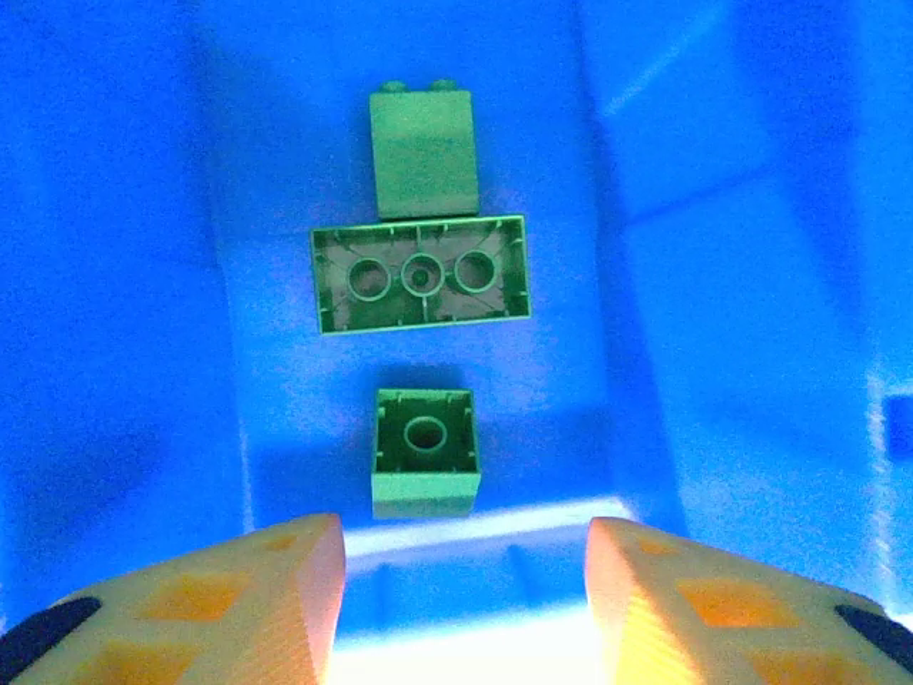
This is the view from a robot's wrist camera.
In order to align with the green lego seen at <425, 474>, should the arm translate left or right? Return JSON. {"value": "left"}
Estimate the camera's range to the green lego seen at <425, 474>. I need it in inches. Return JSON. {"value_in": 6.2}
